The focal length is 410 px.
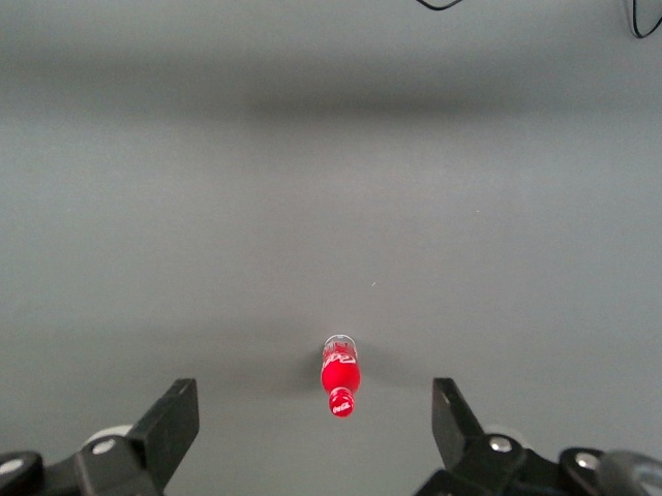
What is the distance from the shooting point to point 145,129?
60.6 centimetres

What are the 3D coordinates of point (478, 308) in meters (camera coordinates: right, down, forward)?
(0.216, 0.098, 0.630)

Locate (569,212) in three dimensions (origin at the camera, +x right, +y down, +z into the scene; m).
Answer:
(0.346, -0.049, 0.615)

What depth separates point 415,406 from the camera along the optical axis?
2.135 ft

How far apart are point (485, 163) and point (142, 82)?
0.517 metres

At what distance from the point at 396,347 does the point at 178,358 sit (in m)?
0.339

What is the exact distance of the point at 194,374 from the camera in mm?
662

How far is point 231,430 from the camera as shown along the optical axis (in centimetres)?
65.3

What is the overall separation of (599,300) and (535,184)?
0.672 ft

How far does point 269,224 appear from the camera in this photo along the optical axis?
0.621 metres

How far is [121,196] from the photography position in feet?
2.018

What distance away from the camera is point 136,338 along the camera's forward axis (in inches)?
25.07

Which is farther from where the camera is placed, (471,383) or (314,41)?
(471,383)

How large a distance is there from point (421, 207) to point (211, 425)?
0.480 meters

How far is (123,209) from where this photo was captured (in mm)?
617

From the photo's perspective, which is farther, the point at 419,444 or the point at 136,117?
the point at 419,444

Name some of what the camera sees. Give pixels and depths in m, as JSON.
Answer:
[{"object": "bottle", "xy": [341, 378], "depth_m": 0.539}]
